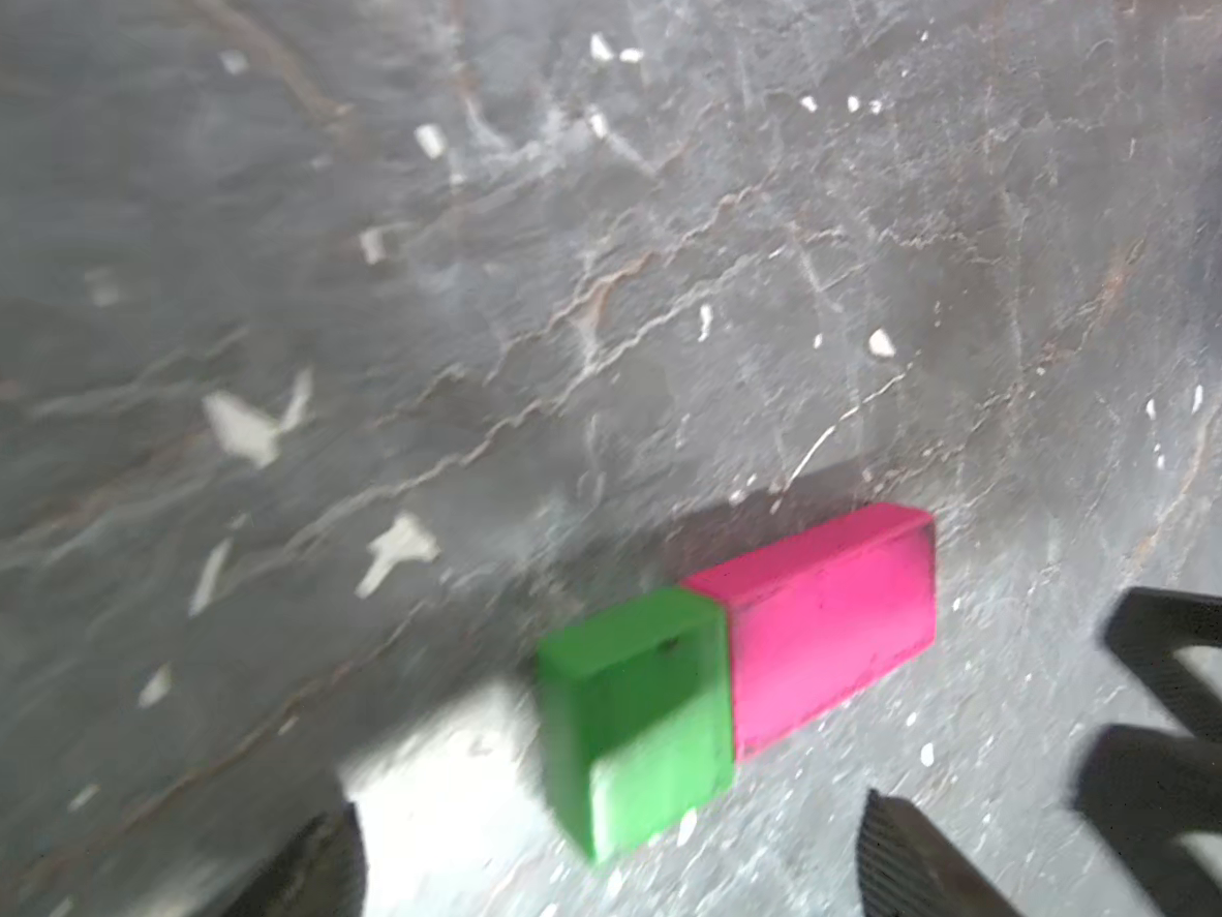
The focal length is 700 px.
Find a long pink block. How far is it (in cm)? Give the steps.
Position in the image: (831, 600)
Opposite edges: (794, 537), (855, 691)
Span in the image = sqrt((855 - 794)^2 + (691 - 537)^2) = 166 px
Real span: about 3.1 cm
Depth = focal length * real span / span in the image = 700 * 3.1 / 166 = 13.1 cm
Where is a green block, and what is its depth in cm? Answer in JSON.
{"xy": [638, 669], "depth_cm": 10.3}
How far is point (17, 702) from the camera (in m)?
0.07
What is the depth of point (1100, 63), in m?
0.20
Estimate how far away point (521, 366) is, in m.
0.10
